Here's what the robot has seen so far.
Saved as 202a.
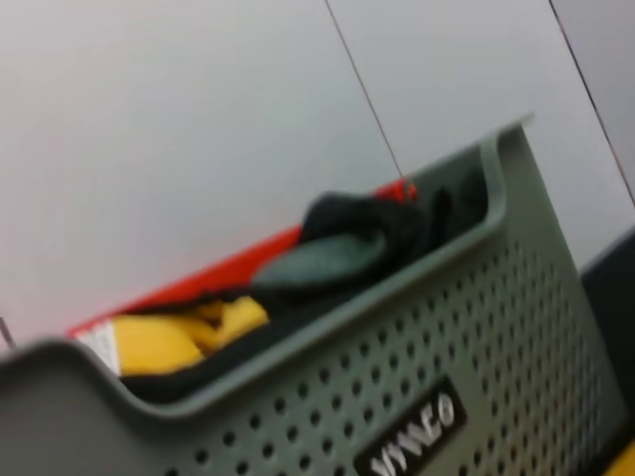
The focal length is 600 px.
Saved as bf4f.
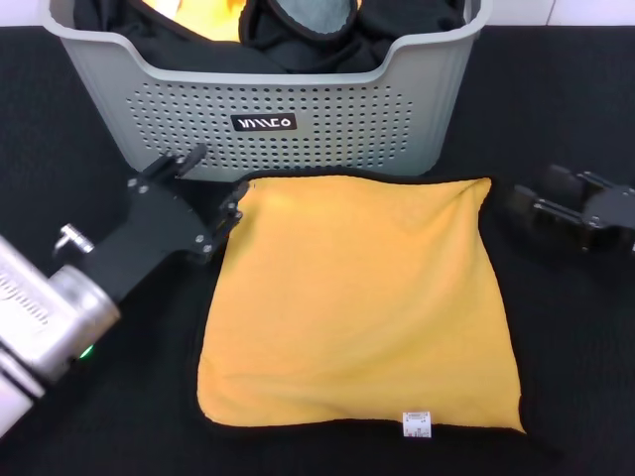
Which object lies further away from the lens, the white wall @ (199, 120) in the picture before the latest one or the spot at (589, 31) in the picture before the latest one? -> the spot at (589, 31) in the picture before the latest one
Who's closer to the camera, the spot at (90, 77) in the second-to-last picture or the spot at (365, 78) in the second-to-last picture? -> the spot at (90, 77) in the second-to-last picture
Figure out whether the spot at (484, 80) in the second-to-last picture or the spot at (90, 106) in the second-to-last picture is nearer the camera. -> the spot at (90, 106) in the second-to-last picture
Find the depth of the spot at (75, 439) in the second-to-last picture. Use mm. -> about 179 mm
